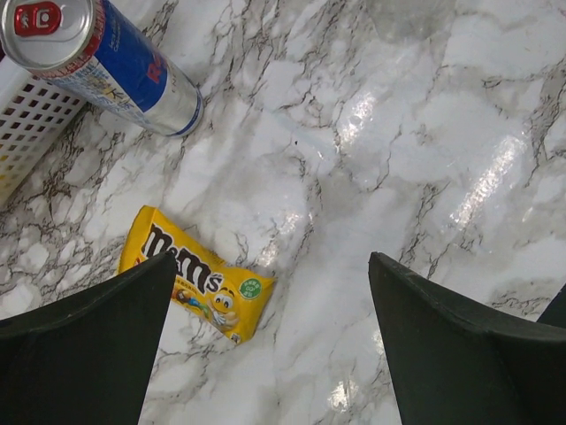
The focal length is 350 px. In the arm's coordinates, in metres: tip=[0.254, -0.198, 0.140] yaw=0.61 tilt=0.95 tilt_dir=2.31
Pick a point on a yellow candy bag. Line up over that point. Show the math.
Yellow candy bag: pixel (226, 296)
Going straight down, the gripper lands at: (305, 250)
Error right in the image ≈ -0.053 m
Error up in the image ≈ -0.032 m
Image right, in the arm's axes = (cos(yaw), sin(yaw)) = (cos(0.61), sin(0.61)) = (0.820, 0.573)
Image up, in the arm's axes = (-sin(yaw), cos(yaw)) = (-0.573, 0.820)
Move = error right × image right + error up × image up = -0.053 × (0.820, 0.573) + (-0.032) × (-0.573, 0.820) = (-0.025, -0.057) m
Target = tip + move = (0.254, -0.198) + (-0.025, -0.057) = (0.229, -0.255) m
Distance to move = √((-0.025)² + (-0.057)²) = 0.062 m
Lined up already (within 0.02 m)? 0.062 ≥ 0.02, so no
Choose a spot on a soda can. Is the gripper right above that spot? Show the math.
Soda can: pixel (80, 44)
Going straight down, the gripper lands at: (305, 250)
Error right in the image ≈ -0.087 m
Error up in the image ≈ 0.099 m
Image right, in the arm's axes = (cos(yaw), sin(yaw)) = (cos(0.61), sin(0.61)) = (0.820, 0.573)
Image up, in the arm's axes = (-sin(yaw), cos(yaw)) = (-0.573, 0.820)
Move = error right × image right + error up × image up = -0.087 × (0.820, 0.573) + 0.099 × (-0.573, 0.820) = (-0.128, 0.031) m
Target = tip + move = (0.254, -0.198) + (-0.128, 0.031) = (0.126, -0.167) m
Distance to move = √((-0.128)² + 0.031²) = 0.132 m
Lined up (within 0.02 m)? 0.132 ≥ 0.02, so no
